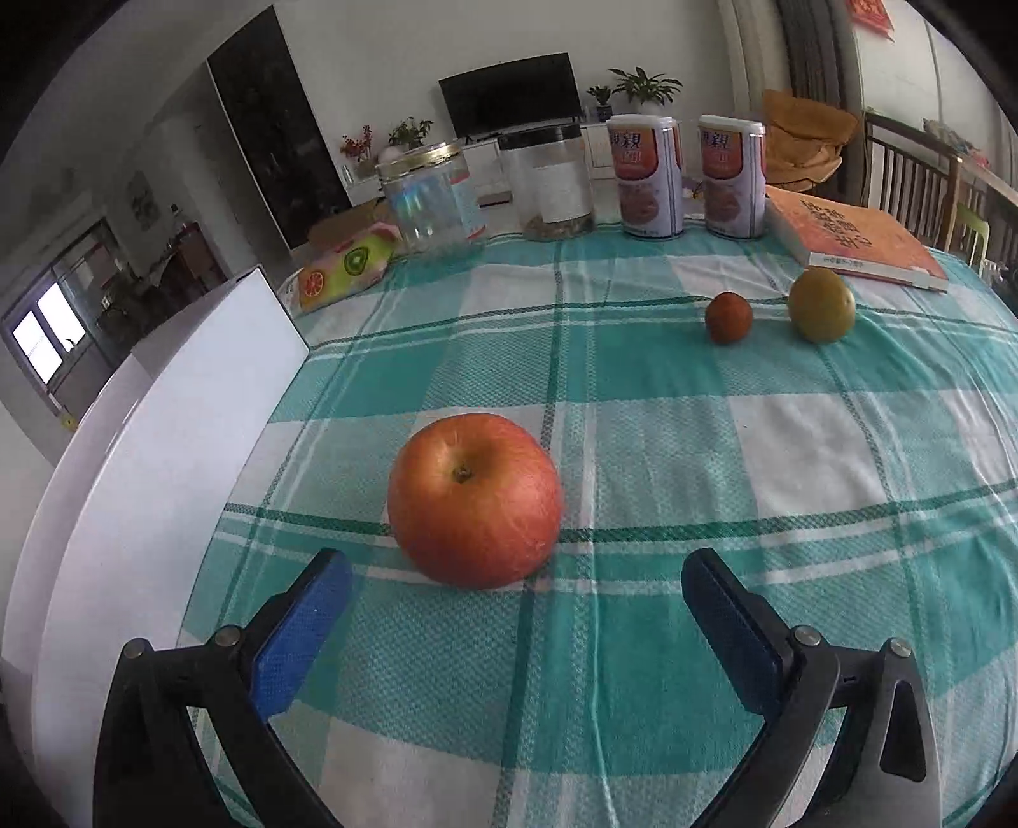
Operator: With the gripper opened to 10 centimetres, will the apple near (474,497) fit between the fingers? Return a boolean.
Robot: true
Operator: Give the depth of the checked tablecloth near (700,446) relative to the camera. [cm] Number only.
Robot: 17.0
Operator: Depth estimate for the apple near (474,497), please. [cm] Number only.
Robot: 12.1
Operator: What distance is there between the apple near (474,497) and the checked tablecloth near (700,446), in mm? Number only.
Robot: 112
